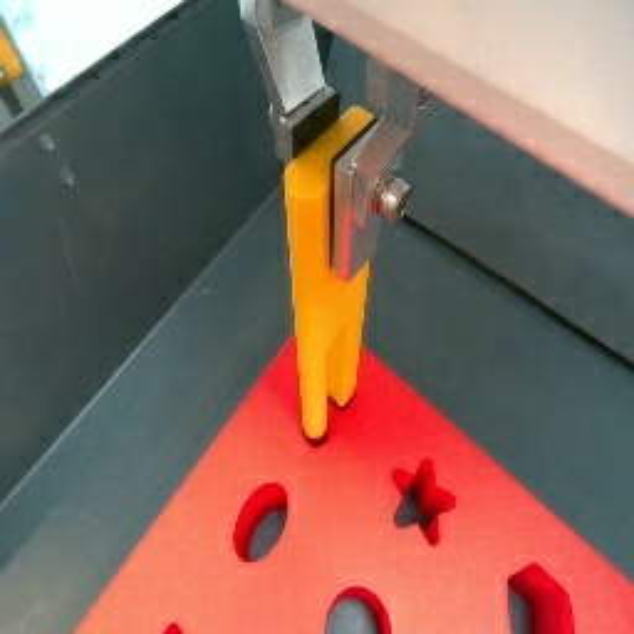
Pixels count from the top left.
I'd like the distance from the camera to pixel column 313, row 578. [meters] 0.211 meters
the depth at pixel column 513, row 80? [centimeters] 6.5 centimeters
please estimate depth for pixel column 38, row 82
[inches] 11.3 inches
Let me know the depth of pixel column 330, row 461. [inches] 9.4 inches
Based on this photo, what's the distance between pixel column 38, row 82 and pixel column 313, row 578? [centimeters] 32.5 centimeters
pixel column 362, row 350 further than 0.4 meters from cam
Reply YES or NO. NO
